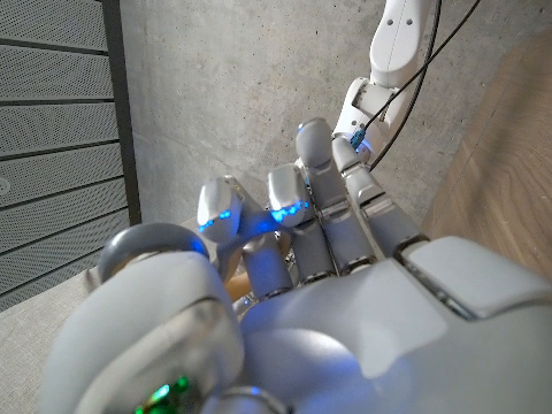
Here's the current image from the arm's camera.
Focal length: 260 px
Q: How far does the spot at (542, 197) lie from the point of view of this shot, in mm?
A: 222 mm
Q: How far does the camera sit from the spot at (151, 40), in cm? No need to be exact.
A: 122 cm
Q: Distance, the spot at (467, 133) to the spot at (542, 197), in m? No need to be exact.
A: 0.59 m
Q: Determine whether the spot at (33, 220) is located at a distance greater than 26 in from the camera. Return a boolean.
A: true
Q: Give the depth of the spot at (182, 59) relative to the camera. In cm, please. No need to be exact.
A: 116 cm
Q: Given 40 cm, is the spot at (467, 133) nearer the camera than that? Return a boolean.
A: false
